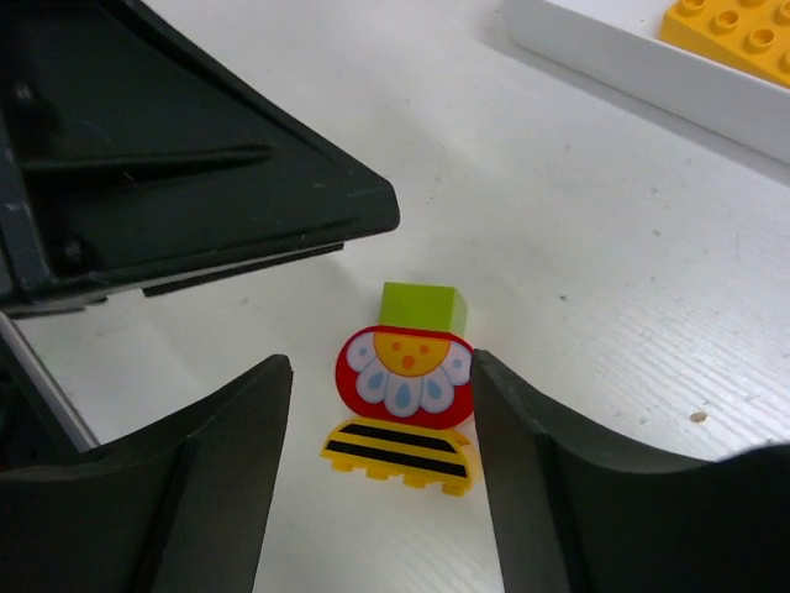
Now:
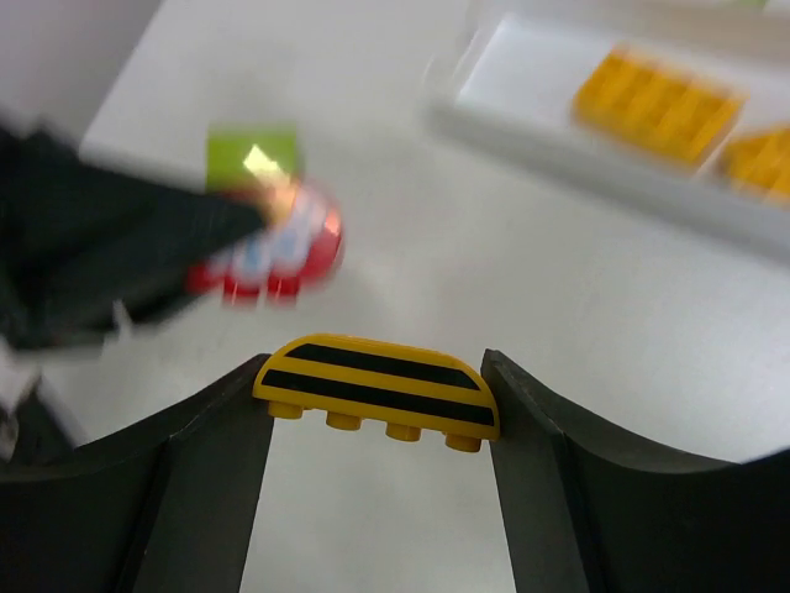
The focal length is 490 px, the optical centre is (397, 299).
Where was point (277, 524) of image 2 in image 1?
hidden
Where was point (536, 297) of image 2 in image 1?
[605, 210]
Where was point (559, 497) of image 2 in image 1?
on the gripper
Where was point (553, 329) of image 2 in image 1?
[622, 245]
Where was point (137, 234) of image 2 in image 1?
moved
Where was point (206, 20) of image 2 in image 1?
out of view
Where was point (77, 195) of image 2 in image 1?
moved
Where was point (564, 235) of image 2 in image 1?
[644, 148]
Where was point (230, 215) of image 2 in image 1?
moved
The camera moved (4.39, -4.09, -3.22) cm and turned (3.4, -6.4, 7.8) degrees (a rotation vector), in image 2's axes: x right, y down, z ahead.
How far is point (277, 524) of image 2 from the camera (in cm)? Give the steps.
Same point in image 1: hidden, so can't triangulate
Depth by eye ≈ 27.8 cm
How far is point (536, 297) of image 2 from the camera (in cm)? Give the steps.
Same point in image 1: (605, 210)
Lens distortion: small
Without the rotation = (605, 210) rotated by (-3.4, 6.4, -7.8) degrees = (657, 203)
Disparity in x = 657 - 536 = 121 px
Pixels from centre = 657 - 397 = 260 px
Depth = (focal length × move right - pixels from centre × move ahead) / disparity = (490 × 4.39 - 260 × (-3.22)) / 121 = (2151.1 - (-837.2)) / 121 = 2988.3 / 121 = 24.7 cm
